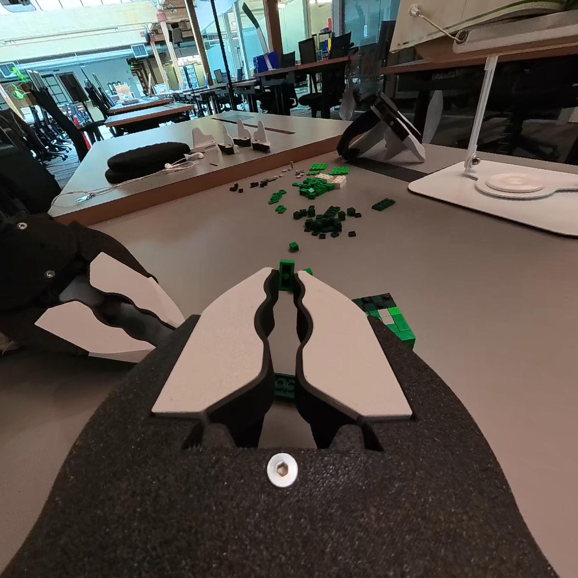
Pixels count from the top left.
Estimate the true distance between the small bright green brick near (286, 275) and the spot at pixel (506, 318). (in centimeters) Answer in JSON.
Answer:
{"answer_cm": 18}
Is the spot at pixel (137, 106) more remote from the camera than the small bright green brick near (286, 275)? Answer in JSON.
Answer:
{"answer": true}
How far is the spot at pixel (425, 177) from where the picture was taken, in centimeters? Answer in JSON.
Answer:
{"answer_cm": 42}
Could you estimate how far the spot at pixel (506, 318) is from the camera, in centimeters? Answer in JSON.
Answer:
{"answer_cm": 20}
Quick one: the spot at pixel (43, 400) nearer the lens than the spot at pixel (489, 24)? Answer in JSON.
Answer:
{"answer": true}
